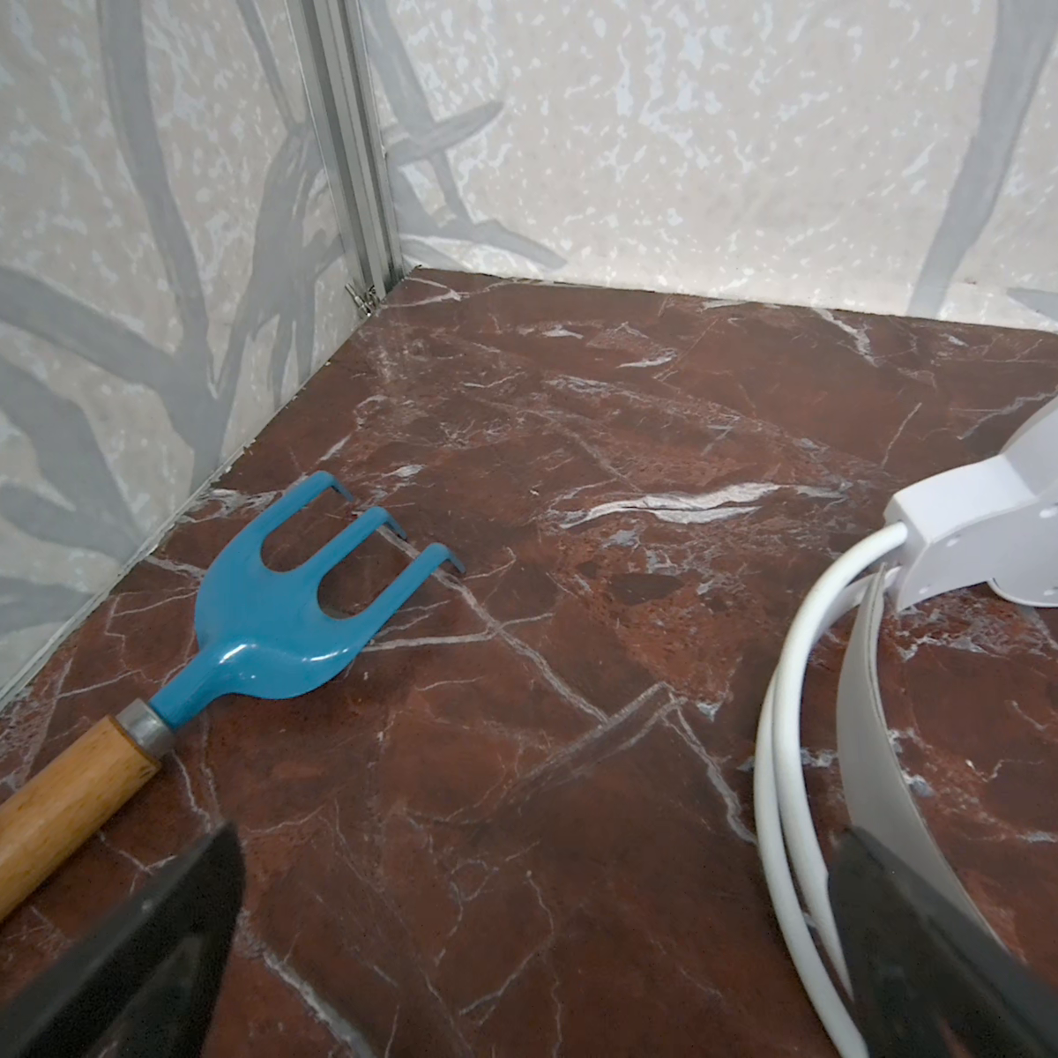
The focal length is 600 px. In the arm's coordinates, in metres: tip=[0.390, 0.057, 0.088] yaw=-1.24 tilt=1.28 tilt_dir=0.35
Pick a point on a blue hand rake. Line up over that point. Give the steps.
Blue hand rake: pixel (287, 605)
Going straight down, the gripper lands at: (537, 992)
Gap right in the picture ≈ -0.084 m
Gap up in the picture ≈ 0.101 m
Picture right, in the arm's axes = (cos(yaw), sin(yaw)) = (cos(-1.24), sin(-1.24)) = (0.325, -0.946)
Picture up, in the arm's axes = (-sin(yaw), cos(yaw)) = (0.946, 0.325)
Move = gap right × picture right + gap up × picture up = -0.084 × (0.325, -0.946) + 0.101 × (0.946, 0.325) = (0.068, 0.112) m
New position = tip + move = (0.390, 0.057) + (0.068, 0.112) = (0.458, 0.169) m
Length of the move = √(0.068² + 0.112²) = 0.131 m
Lined up to begin with (within 0.02 m)? 0.131 ≥ 0.02, so no
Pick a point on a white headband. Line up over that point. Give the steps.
White headband: pixel (874, 733)
Going straight down, the gripper lands at: (537, 992)
Gap right in the picture ≈ 0.088 m
Gap up in the picture ≈ 0.042 m
Picture right, in the arm's axes = (cos(yaw), sin(yaw)) = (cos(-1.24), sin(-1.24)) = (0.325, -0.946)
Picture up, in the arm's axes = (-sin(yaw), cos(yaw)) = (0.946, 0.325)
Move = gap right × picture right + gap up × picture up = 0.088 × (0.325, -0.946) + 0.042 × (0.946, 0.325) = (0.068, -0.070) m
New position = tip + move = (0.390, 0.057) + (0.068, -0.070) = (0.458, -0.013) m
Length of the move = √(0.068² + (-0.070)²) = 0.098 m
Lined up to begin with (within 0.02 m)? 0.098 ≥ 0.02, so no
